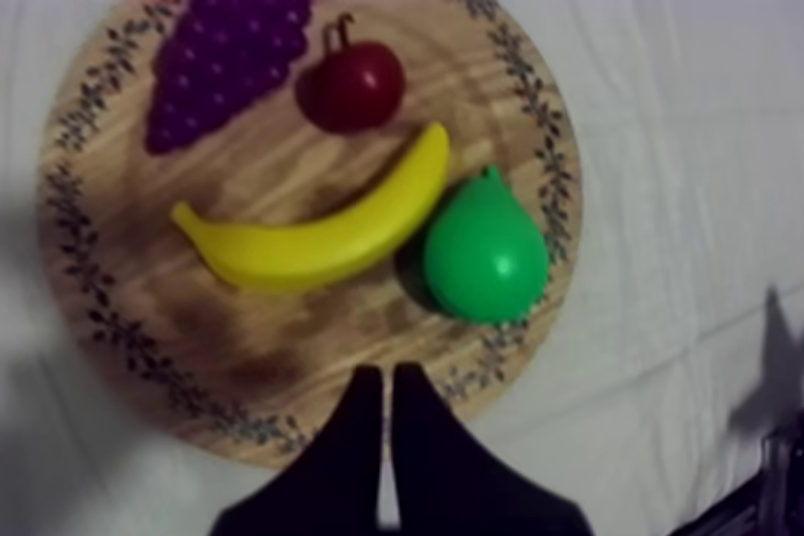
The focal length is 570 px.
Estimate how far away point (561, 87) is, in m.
0.37
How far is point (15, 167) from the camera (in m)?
0.27
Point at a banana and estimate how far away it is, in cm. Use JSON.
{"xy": [292, 258], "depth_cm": 27.9}
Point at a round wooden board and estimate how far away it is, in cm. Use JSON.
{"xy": [227, 360], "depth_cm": 30.3}
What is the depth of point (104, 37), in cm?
27.3
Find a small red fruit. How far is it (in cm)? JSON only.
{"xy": [353, 91], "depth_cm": 27.7}
